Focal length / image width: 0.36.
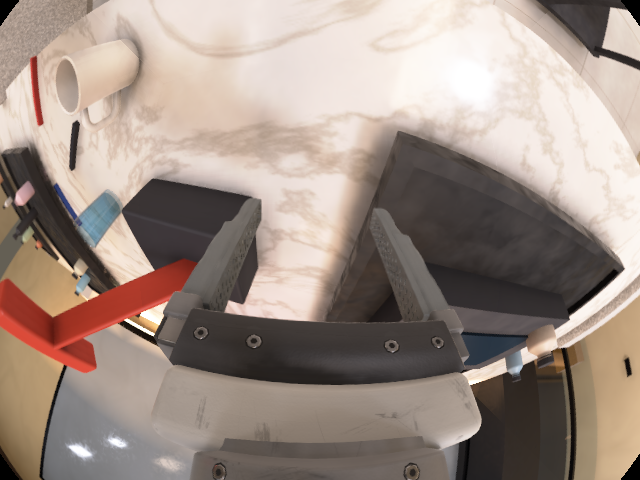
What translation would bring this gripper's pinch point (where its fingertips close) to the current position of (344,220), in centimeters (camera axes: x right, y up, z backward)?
(3.3, 0.5, -12.3)

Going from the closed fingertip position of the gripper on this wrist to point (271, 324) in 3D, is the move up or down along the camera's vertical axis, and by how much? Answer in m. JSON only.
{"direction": "down", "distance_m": 0.043}

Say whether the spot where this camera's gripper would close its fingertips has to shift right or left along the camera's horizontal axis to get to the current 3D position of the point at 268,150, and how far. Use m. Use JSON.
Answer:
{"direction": "left", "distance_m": 0.054}

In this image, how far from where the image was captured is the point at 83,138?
0.232 metres

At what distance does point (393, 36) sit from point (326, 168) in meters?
0.152

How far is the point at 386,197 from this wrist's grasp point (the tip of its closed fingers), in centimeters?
6.2

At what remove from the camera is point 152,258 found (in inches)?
11.88

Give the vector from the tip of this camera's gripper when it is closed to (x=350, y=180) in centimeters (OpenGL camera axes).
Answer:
(3.5, 4.6, -8.0)

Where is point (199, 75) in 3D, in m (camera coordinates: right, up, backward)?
(-0.124, 0.170, -0.174)

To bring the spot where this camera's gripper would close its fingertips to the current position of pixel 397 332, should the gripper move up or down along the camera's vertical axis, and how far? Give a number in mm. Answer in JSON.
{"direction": "down", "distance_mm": 46}

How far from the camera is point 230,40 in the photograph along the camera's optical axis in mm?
147

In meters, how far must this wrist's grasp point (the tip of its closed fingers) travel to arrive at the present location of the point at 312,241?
0.163

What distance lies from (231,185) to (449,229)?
26.2 cm

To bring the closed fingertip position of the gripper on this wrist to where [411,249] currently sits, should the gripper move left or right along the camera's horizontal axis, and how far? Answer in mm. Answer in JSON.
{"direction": "right", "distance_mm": 52}

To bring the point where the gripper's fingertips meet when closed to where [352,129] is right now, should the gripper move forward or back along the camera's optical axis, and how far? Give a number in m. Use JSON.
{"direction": "forward", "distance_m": 0.037}

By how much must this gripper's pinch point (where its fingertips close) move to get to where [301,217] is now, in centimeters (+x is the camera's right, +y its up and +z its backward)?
(-2.2, 1.0, -13.2)

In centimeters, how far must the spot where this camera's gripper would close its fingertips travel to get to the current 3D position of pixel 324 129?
9.8

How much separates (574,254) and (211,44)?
20.64 inches

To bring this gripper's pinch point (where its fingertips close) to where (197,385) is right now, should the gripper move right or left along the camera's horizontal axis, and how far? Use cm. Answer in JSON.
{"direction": "left", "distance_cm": 2.6}

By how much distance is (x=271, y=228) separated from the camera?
1.061 feet
